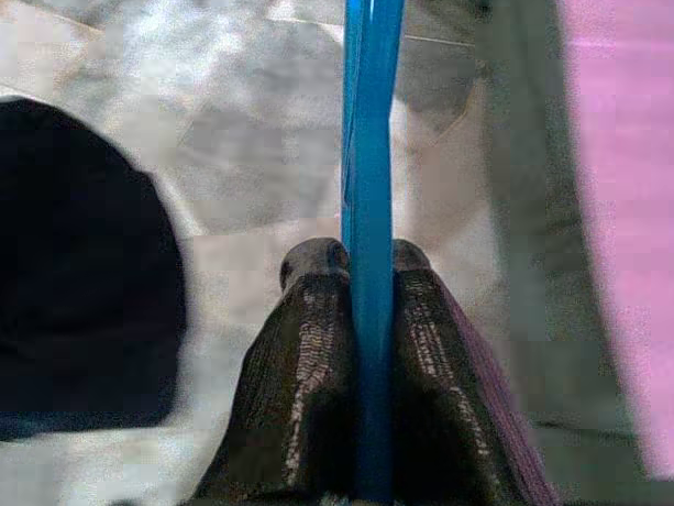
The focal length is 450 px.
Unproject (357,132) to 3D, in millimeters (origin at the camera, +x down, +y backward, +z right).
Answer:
(-21, -77, 4)

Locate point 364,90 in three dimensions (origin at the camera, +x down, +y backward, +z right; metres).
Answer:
(-0.029, -0.078, 0.005)

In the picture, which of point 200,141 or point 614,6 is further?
point 200,141

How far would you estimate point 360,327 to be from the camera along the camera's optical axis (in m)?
0.067

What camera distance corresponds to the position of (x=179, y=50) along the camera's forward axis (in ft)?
3.061

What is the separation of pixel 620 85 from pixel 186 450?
67.1cm

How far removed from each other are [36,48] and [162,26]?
26.7 cm

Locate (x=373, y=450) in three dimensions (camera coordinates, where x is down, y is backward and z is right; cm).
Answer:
(2.8, -6.3, 0.5)

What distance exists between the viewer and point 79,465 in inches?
25.18

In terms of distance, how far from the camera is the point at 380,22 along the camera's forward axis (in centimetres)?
7.2

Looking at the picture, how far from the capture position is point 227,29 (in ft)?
3.122

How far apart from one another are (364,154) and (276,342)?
35 mm

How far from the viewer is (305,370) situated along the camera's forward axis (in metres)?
0.058

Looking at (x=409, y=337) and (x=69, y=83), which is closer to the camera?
(x=409, y=337)

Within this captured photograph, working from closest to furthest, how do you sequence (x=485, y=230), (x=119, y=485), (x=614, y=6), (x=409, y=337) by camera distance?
(x=409, y=337), (x=614, y=6), (x=119, y=485), (x=485, y=230)

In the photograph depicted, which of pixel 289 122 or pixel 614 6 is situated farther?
pixel 289 122

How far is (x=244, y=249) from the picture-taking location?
767mm

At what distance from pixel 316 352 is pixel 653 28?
0.394m

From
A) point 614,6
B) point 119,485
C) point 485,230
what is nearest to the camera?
point 614,6

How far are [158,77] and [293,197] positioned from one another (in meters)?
0.402

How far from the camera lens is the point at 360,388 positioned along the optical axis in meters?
0.065

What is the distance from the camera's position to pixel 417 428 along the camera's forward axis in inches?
2.34

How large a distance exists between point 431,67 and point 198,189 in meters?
0.523
